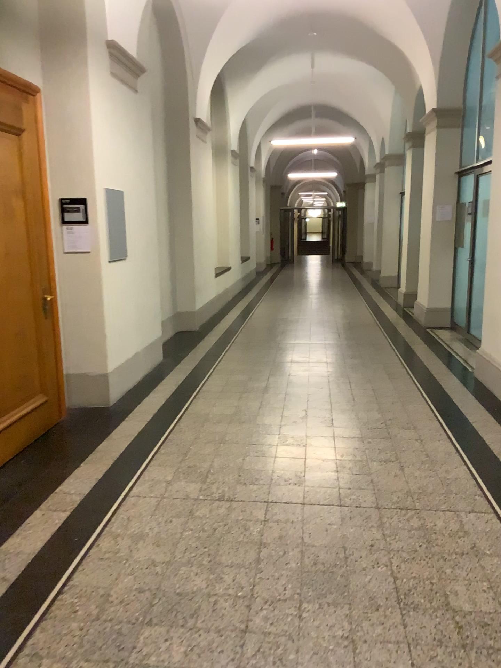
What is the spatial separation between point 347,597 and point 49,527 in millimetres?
1538

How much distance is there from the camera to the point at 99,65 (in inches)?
176

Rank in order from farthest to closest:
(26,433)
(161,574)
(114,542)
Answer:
(26,433) > (114,542) > (161,574)

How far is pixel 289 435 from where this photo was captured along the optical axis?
4.02 meters

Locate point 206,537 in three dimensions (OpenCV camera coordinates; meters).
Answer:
(-0.21, 1.04, 2.75)

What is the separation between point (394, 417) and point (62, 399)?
104 inches

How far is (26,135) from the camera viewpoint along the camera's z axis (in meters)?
3.88

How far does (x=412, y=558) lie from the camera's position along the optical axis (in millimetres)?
2555

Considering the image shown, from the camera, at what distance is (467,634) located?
2102mm

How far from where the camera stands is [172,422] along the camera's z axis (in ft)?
14.1

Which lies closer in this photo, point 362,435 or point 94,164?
point 362,435

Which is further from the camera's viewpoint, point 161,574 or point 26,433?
point 26,433

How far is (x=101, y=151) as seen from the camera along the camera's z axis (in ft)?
15.2

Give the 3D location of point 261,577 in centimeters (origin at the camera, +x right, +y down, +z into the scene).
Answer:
(5, 110, 245)

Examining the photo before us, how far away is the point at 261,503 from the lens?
10.1 feet

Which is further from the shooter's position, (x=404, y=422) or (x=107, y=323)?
(x=107, y=323)

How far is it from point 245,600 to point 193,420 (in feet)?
6.97

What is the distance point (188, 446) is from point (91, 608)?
5.41ft

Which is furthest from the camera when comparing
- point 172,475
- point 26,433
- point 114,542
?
point 26,433

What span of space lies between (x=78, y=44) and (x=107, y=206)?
4.05 ft

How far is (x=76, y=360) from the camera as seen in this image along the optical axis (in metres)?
4.62

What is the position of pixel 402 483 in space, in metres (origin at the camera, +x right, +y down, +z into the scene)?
(0.90, 0.92, 3.30)

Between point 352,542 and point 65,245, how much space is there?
10.2 feet
